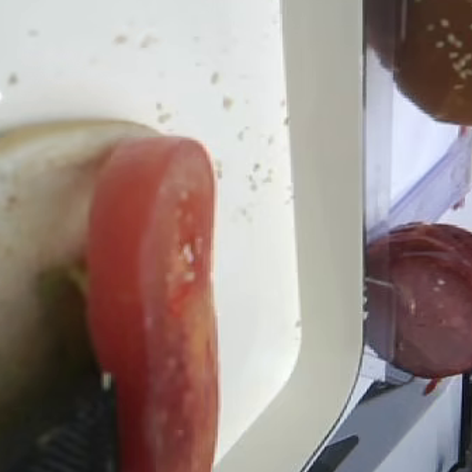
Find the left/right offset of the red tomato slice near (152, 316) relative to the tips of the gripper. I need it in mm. left by 27 millimeters
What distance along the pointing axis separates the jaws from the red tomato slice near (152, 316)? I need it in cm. approx. 1.2 centimeters
